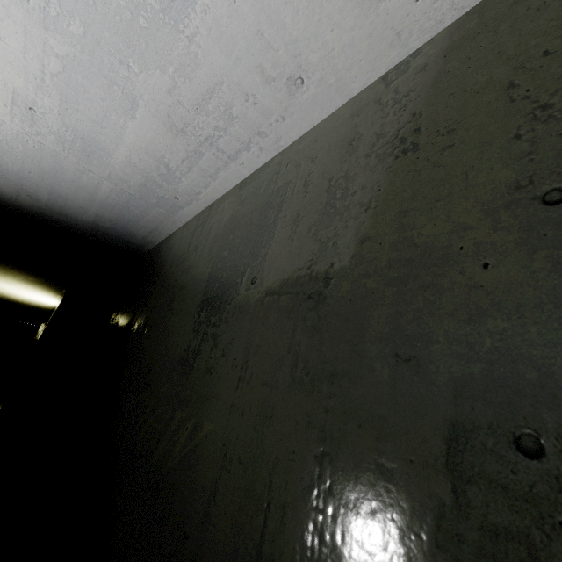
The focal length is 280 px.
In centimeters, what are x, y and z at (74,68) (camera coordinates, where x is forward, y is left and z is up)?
(156, 115, 118)

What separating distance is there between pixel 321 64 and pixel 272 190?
619 millimetres

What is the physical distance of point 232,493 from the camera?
0.90 m

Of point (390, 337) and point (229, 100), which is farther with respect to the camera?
point (229, 100)

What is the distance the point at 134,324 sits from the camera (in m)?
2.62

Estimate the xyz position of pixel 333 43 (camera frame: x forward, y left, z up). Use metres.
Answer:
(1.21, -0.23, 1.02)

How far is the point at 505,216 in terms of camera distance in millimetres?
639

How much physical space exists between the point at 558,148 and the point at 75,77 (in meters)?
2.23

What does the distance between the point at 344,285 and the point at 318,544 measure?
657 mm

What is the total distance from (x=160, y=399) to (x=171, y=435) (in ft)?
0.99

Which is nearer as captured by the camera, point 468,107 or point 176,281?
point 468,107

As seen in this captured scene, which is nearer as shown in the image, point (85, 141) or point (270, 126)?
point (270, 126)

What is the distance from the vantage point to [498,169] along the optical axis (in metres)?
0.70

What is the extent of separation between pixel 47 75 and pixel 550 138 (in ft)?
7.78

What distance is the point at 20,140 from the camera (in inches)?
86.4

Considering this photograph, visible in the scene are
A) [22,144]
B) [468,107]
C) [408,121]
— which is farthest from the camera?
[22,144]

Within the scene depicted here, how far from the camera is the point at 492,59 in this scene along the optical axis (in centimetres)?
85

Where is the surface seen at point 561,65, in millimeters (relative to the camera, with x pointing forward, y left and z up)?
(687, -686, 527)

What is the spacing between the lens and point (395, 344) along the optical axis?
704mm

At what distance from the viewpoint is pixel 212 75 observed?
144 cm

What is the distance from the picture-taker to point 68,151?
2.20m

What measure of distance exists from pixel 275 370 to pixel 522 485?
67 centimetres

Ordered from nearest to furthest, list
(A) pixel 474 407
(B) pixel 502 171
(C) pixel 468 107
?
(A) pixel 474 407, (B) pixel 502 171, (C) pixel 468 107
